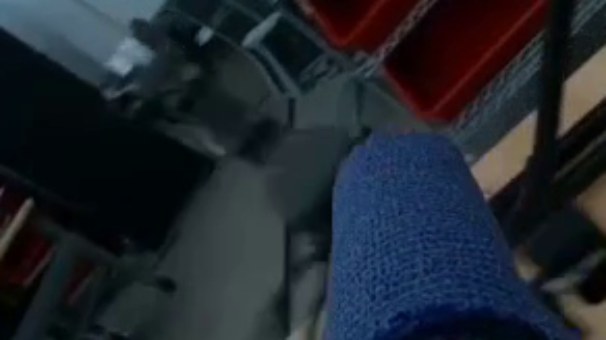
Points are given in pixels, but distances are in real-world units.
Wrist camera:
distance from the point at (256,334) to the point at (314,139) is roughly 2.7 m
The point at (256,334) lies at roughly 2.9 m from the camera.
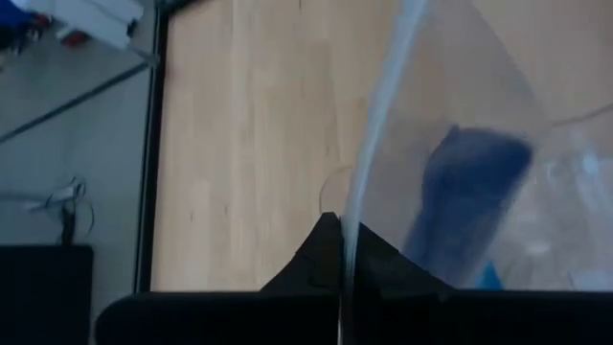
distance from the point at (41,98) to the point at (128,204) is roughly 1.8 m
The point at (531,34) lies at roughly 0.3 m from the camera.
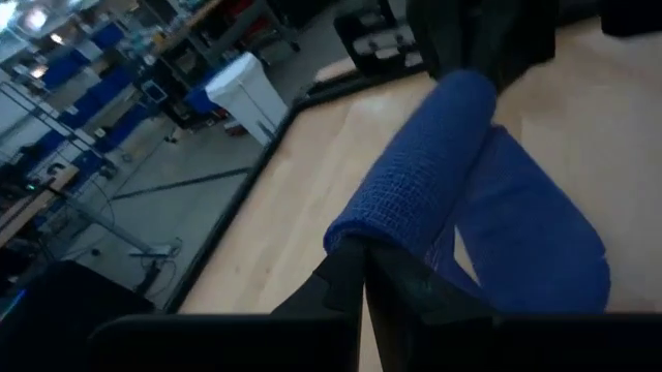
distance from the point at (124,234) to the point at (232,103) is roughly 1.3 m
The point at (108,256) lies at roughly 3.0 m from the camera.
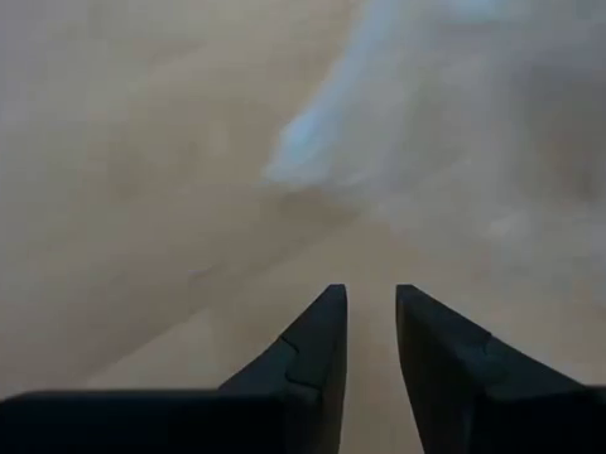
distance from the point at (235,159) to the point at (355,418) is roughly 0.1 m
